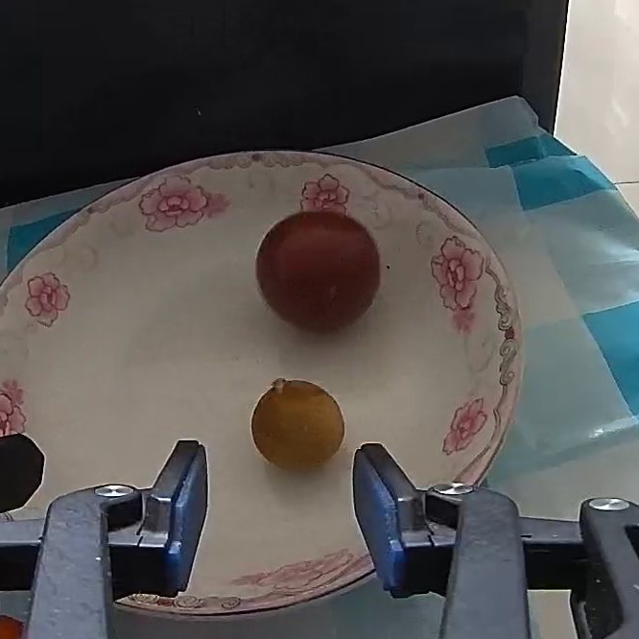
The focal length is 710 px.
Query: If the photo is revealed on screen with a downward wipe, which of the dark red round fruit at 319,271 or the small yellow-brown fruit at 295,424 shows up first?
Result: the dark red round fruit
Query: Trimming the image upward from its lower edge, which of the dark red round fruit at 319,271 or the small yellow-brown fruit at 295,424 is the last to be trimmed off?
Result: the dark red round fruit
Query: If you counted objects on each side of the photo's vertical midline, which side's count, left or right, would leave out the floral plate at 11,350?
Result: right
Query: Which side edge of the image, left or right, would the floral plate at 11,350 reach first if pushed sideways along the shortest route out?
Result: left
